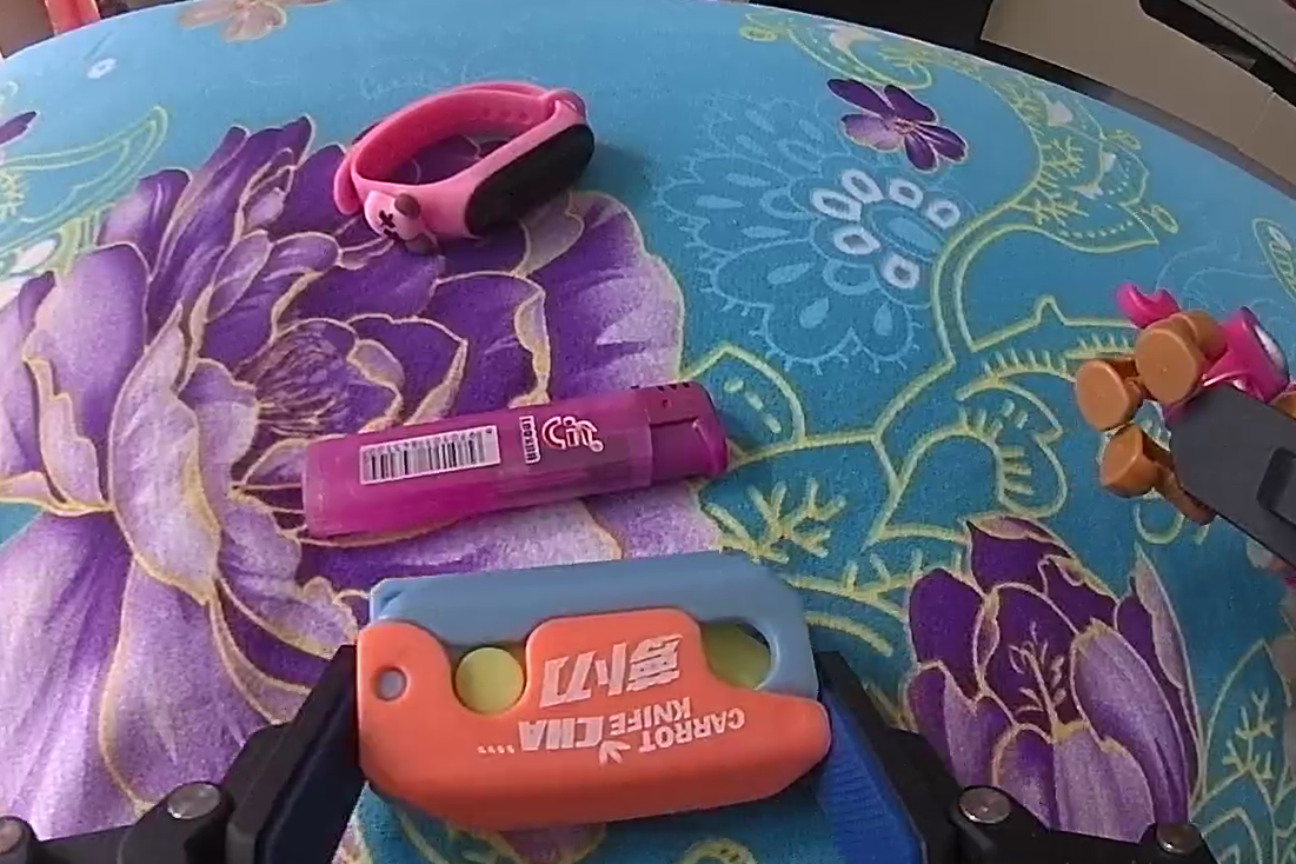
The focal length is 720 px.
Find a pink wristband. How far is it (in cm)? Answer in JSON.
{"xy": [470, 186], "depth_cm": 15.8}
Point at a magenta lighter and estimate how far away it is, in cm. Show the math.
Pixel: (513, 463)
Edges: (302, 498), (724, 429)
Size in pixels = sqrt((724 - 302)^2 + (498 - 429)^2) = 428 px
Physical size ≈ 8.1 cm
Distance = focal length * physical size / size in pixels = 720 * 8.1 / 428 = 13.6 cm
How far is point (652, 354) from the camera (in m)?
0.155
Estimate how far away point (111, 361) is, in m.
0.151
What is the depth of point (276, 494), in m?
0.137
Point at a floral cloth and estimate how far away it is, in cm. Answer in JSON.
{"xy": [805, 250], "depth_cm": 17.0}
